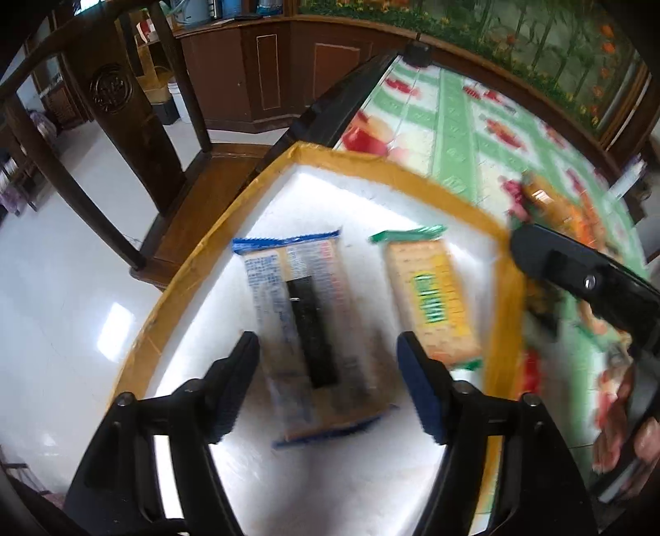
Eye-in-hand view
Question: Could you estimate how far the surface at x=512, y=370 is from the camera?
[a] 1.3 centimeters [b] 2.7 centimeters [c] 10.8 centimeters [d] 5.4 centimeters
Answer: c

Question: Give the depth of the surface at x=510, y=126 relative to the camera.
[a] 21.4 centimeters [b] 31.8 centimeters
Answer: b

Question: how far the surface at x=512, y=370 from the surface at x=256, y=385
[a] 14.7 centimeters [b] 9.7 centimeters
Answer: a

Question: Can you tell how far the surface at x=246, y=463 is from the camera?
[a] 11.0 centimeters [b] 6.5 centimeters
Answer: a

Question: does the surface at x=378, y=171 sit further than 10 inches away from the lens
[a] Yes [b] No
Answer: b

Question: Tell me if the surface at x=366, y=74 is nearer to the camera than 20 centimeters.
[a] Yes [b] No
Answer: b

